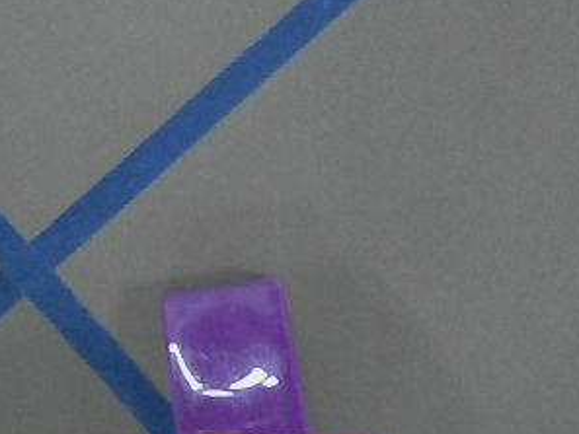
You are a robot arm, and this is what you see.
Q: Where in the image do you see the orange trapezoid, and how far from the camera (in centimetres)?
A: Not in the image
